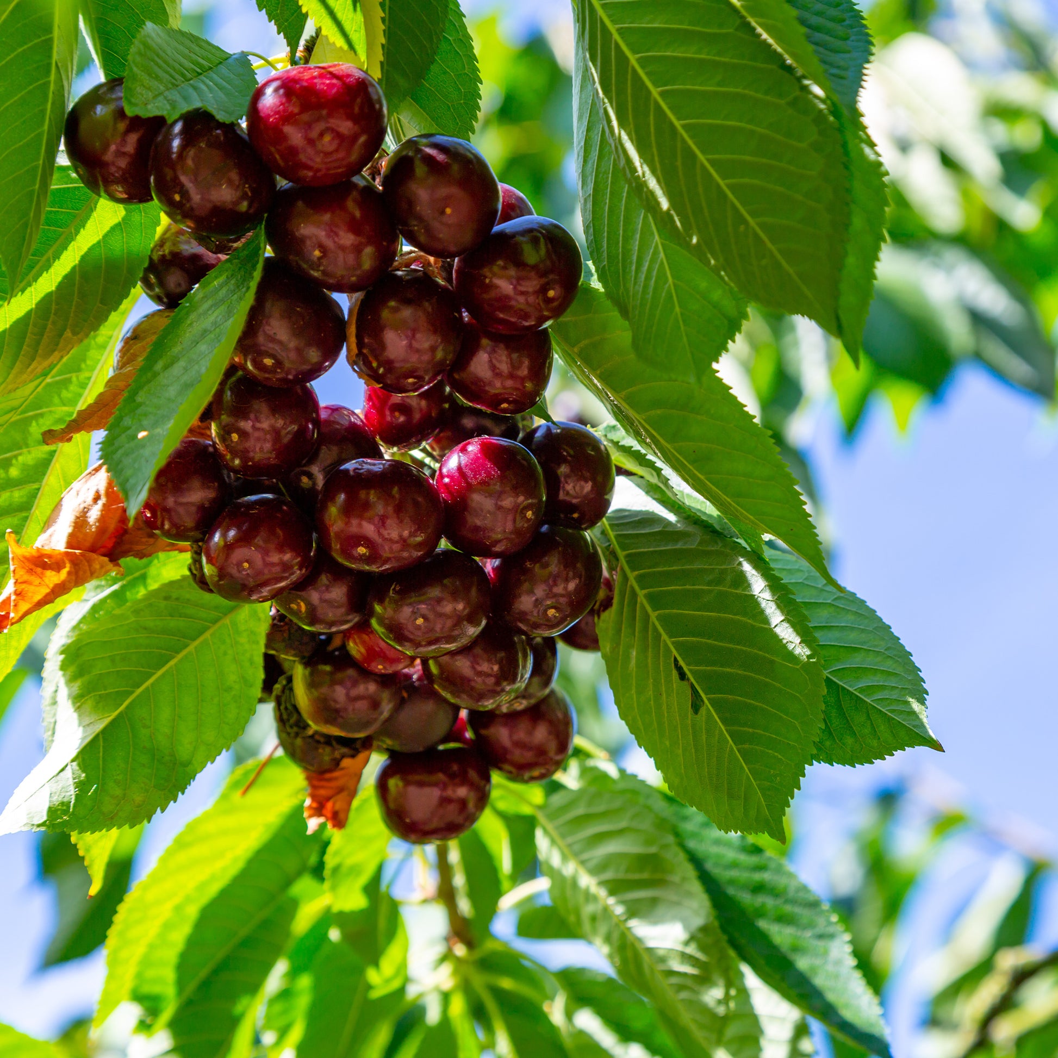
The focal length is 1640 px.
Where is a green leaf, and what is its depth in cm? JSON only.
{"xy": [711, 666], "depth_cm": 32.4}
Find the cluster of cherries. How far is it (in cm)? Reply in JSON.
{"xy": [399, 481], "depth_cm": 30.0}
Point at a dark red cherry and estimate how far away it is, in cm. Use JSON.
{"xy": [317, 122], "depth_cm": 27.5}
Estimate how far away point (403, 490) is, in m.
0.299
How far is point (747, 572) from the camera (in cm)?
31.8
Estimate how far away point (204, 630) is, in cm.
34.1
